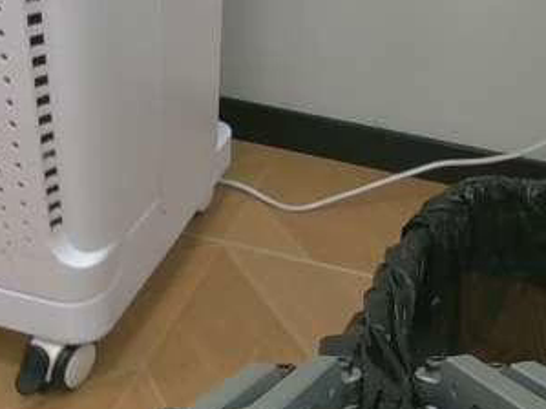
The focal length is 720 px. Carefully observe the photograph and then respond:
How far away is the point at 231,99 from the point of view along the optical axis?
997 millimetres

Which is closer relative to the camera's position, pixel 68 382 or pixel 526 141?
pixel 68 382

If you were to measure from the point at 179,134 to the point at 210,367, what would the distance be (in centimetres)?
21.4

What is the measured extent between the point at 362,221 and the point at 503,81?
0.813 feet

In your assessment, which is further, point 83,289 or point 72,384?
point 72,384

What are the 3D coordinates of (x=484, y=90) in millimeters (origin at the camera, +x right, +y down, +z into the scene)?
(266, -144, 881)

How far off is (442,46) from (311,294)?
355 mm

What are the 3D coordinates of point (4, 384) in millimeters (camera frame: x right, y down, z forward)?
(-225, 151, 633)

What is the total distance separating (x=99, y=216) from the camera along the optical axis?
55.1cm

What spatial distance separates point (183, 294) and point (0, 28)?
35.8 centimetres

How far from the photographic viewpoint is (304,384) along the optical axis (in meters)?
0.170

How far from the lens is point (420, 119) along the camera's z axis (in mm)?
929

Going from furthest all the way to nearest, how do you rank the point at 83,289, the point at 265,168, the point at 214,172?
the point at 265,168 > the point at 214,172 > the point at 83,289

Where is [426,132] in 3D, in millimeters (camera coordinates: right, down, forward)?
(203, -95, 936)

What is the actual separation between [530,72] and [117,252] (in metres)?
0.548

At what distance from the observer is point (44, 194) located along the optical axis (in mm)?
520

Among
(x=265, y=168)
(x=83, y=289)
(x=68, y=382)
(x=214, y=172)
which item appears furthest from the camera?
(x=265, y=168)

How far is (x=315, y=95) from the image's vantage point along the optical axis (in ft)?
3.150

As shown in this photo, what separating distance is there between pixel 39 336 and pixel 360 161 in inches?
20.17

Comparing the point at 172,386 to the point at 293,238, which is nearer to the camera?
the point at 172,386

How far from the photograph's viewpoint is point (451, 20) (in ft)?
2.785

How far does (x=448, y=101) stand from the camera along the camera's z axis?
0.903 meters

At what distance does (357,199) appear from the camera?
91.3 centimetres
